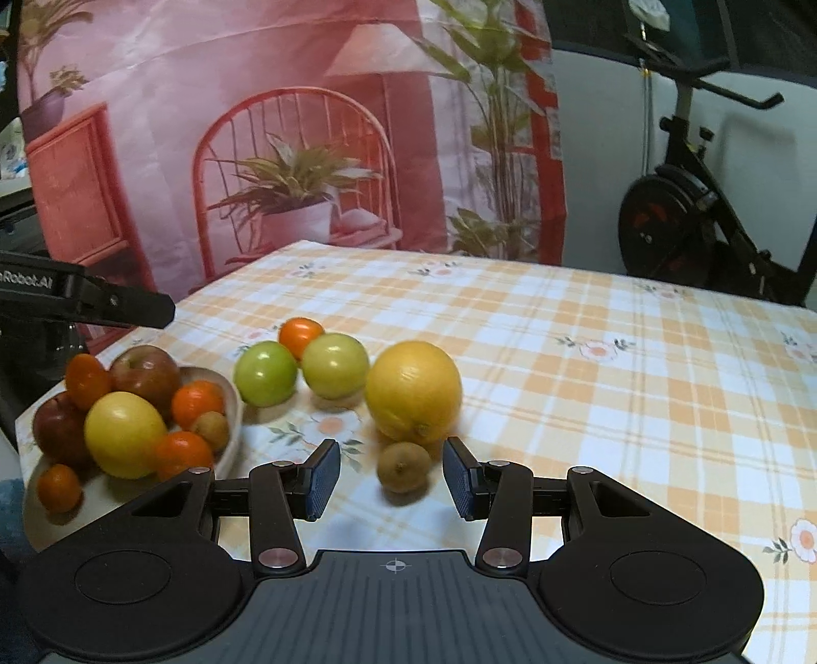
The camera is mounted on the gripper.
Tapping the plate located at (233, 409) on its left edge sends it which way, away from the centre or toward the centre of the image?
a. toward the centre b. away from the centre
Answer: a.
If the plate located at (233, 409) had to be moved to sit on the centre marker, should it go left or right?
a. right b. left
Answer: a.
